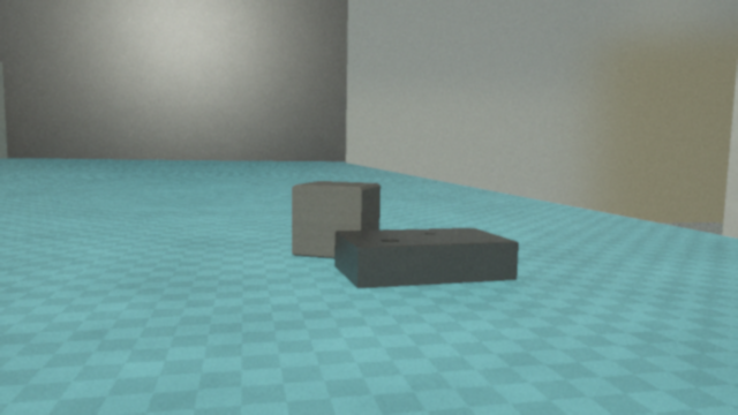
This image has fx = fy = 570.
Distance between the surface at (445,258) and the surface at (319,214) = 7.7 cm
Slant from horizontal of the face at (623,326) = 0°
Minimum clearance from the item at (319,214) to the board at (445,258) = 0.8 cm
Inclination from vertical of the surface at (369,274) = 0°
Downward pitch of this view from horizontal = 6°
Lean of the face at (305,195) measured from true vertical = 0°
